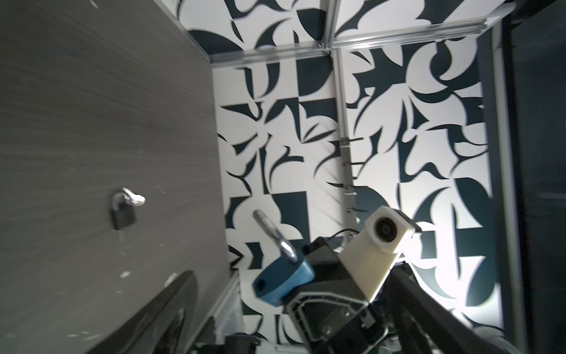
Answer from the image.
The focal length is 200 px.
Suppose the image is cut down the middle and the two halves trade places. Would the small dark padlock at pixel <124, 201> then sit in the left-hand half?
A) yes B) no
B
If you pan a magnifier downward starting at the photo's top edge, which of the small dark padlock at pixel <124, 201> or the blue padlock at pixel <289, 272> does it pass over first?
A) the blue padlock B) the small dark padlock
B
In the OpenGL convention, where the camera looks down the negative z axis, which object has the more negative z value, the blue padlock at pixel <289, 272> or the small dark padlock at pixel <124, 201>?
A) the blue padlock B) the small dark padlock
B
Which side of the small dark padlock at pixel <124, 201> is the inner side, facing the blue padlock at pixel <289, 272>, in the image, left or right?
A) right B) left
A
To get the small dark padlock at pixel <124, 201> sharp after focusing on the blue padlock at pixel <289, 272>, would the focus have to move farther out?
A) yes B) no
A
